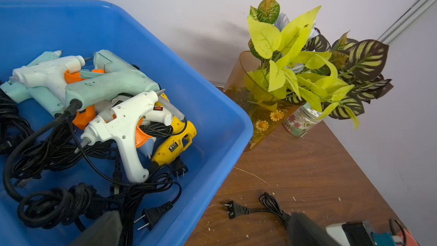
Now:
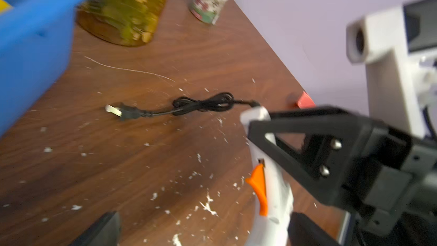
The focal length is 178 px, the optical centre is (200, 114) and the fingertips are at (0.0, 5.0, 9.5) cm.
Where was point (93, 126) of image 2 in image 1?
[215, 208]
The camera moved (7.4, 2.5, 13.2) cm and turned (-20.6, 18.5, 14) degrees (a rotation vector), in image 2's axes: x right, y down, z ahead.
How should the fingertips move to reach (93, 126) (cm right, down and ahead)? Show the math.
Same point in image 1: (215, 208)
Lens distortion: small
Without the rotation = (215, 208) rotated by (20.6, -18.5, -14) degrees = (171, 138)
Disparity in x = 171 - 93 = 78 px
Pixels from centre = 171 - 200 = -29 px
Depth = (focal length * move right - pixels from centre * move ahead) / disparity = (178 * 7.4 - (-29) * 13.2) / 78 = (1317.2 - (-382.8)) / 78 = 1700 / 78 = 21.8 cm
Right of the camera ~ -13.2 cm
Down from the camera ~ 1.3 cm
From the fingertips = (right, down, depth) - fingertips = (-13.2, 1.3, 21.8) - (0.0, 5.0, 9.5) = (-13.2, -3.7, 12.3) cm
Is that point where the fingertips would close? no
